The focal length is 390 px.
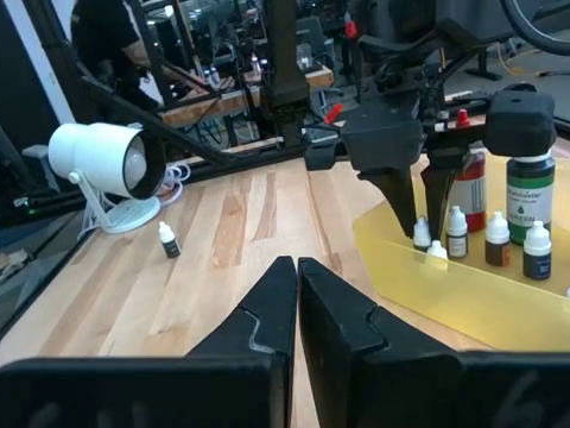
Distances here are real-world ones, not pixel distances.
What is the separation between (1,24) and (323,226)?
3.139m

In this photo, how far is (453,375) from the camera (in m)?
0.038

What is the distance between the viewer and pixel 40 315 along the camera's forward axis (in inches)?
17.27

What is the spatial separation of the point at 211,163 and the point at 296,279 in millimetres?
687

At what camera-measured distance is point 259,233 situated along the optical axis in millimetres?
502

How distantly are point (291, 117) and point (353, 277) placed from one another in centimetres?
41.6

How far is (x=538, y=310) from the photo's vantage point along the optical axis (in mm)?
228

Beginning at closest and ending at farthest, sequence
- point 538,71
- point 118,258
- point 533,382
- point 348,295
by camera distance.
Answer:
point 533,382, point 348,295, point 118,258, point 538,71

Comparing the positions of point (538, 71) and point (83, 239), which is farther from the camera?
point (538, 71)

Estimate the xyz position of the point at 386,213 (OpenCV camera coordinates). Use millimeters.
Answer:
(91, -1, 355)

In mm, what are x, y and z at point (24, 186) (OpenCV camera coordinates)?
(-547, -59, 778)

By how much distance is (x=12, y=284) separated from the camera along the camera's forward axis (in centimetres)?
228.9

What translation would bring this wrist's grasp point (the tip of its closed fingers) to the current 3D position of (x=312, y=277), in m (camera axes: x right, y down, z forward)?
(0.002, -0.003, -0.020)

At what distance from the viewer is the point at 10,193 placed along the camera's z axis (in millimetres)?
761

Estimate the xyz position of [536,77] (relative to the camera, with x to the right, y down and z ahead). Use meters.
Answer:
(2.389, -1.297, 3.770)

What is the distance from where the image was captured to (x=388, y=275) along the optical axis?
1.044ft

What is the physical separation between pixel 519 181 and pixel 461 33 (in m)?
0.152

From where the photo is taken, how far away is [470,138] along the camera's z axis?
11.58 inches

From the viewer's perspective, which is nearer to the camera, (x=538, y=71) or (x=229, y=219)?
(x=229, y=219)

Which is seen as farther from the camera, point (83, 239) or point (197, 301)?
point (83, 239)

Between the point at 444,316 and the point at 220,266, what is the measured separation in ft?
0.819

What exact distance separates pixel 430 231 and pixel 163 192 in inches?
19.49

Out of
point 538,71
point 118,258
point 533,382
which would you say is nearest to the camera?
point 533,382

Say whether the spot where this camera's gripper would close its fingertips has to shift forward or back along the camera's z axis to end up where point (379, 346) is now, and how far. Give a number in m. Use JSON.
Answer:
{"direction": "back", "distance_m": 0.048}

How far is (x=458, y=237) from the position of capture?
1.176 feet

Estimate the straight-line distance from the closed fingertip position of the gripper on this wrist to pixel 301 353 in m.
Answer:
0.216

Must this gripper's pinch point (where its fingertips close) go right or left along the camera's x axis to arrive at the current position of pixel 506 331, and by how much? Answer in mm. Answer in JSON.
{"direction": "right", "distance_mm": 138}
